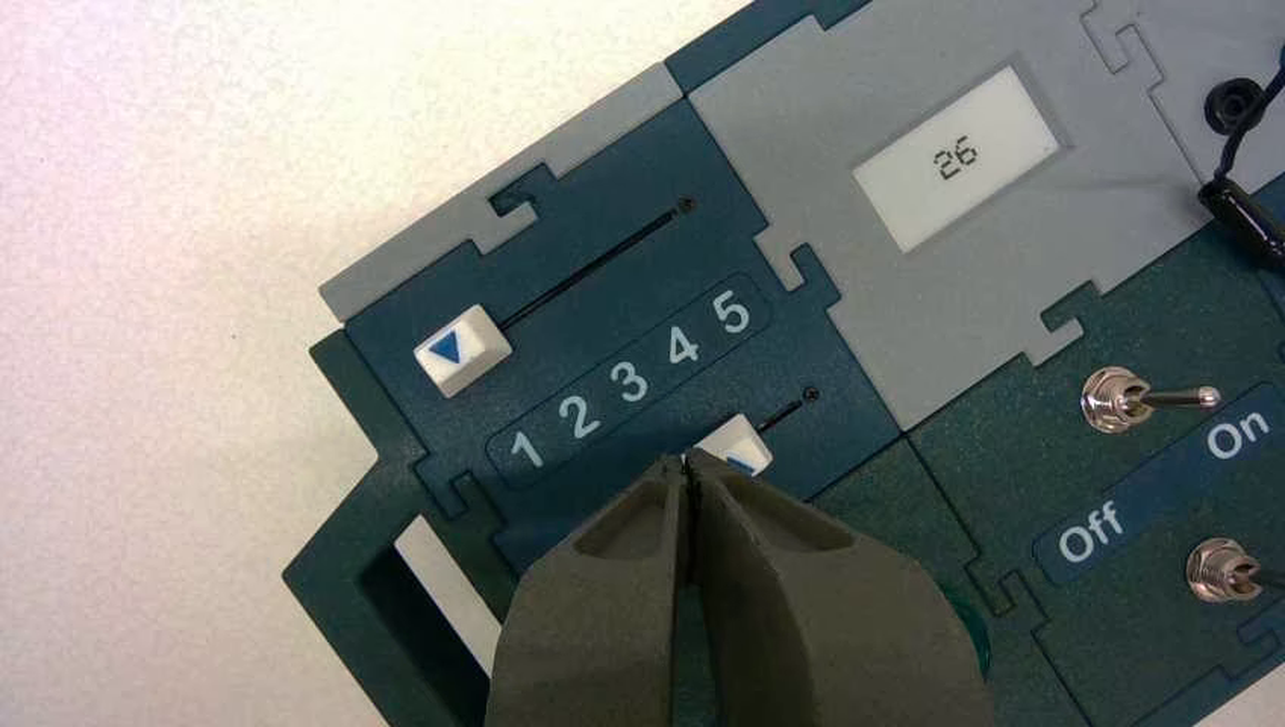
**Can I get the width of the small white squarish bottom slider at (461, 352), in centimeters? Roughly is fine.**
~2 cm

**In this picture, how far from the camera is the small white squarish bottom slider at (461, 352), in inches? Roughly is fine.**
~6 in

